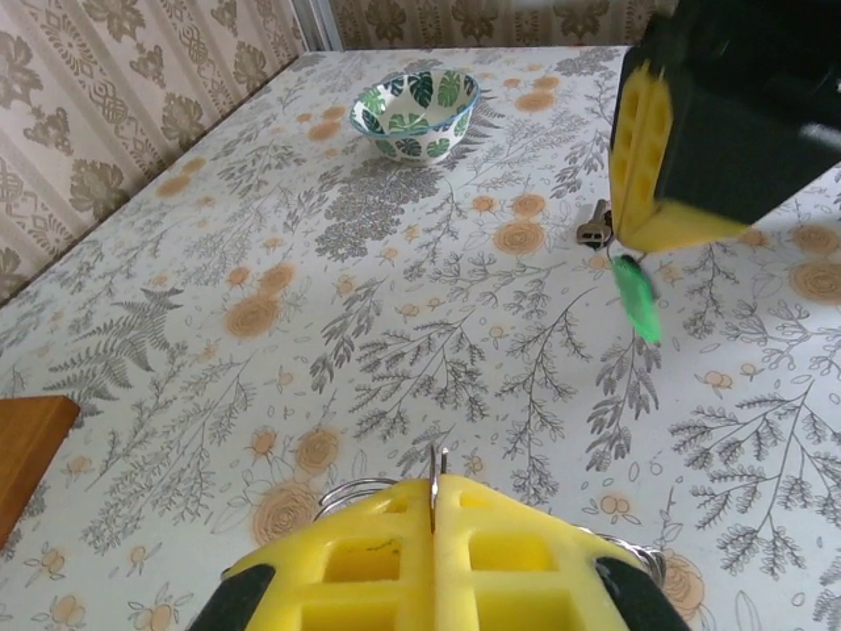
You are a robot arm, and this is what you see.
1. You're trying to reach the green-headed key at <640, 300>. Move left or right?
right
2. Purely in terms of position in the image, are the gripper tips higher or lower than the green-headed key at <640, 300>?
lower
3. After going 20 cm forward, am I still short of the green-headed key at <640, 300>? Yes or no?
no
